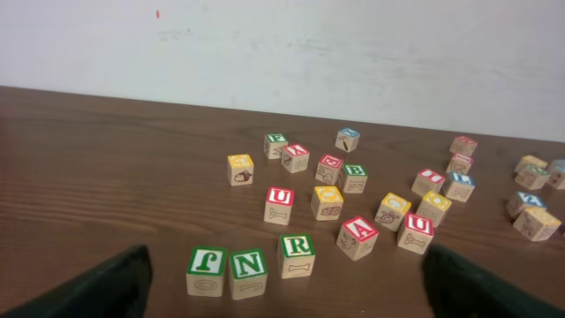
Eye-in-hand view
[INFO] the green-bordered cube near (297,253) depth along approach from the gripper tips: 133 mm.
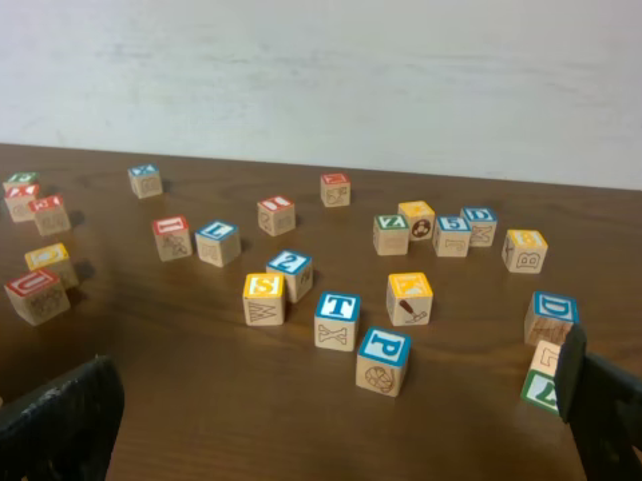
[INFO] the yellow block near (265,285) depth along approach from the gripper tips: 226 mm.
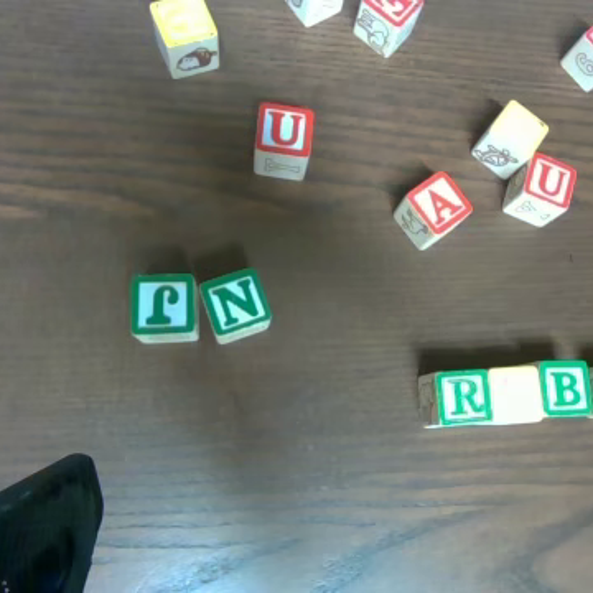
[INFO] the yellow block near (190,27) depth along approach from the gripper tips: 261 mm.
